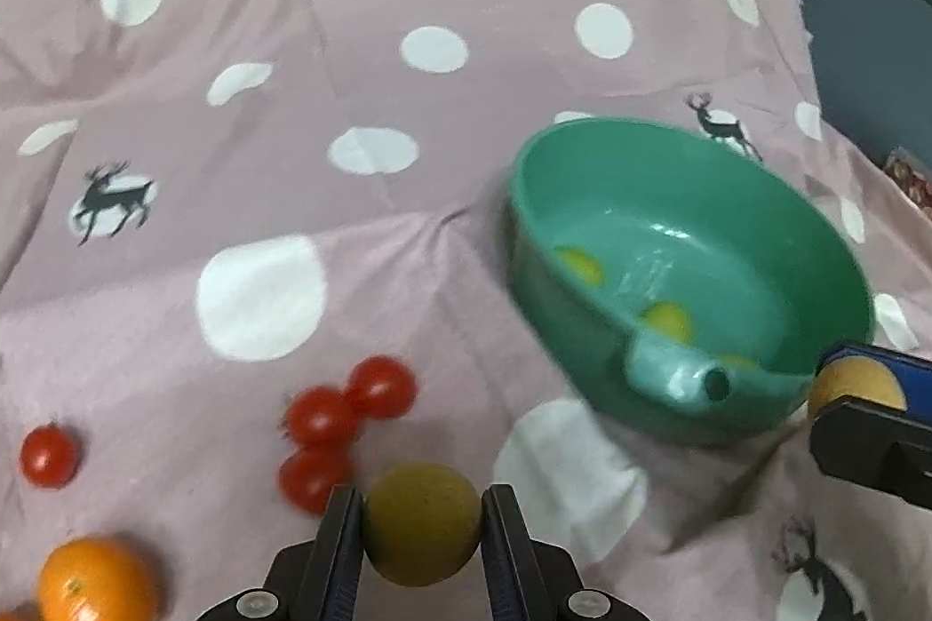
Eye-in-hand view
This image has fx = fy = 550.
**Question:** Sweeping your eyes left to right across the picture, which one do you see second, the brighter orange near (90, 580) or the cherry tomato near (381, 387)?
**Answer:** the cherry tomato

**Question:** Would a computed width ratio of the cherry tomato near (381, 387) over the green bowl near (682, 223) below one be a mistake?
**Answer:** no

**Question:** Suppose the brighter orange near (90, 580) and the cherry tomato near (381, 387) switched positions. On which side of the cherry tomato near (381, 387) would the brighter orange near (90, 580) then be, left or right?
**Answer:** right

**Question:** Would the NumPy slice img[:, img.shape[1] // 2:] include the green bowl near (682, 223)?
**Answer:** yes

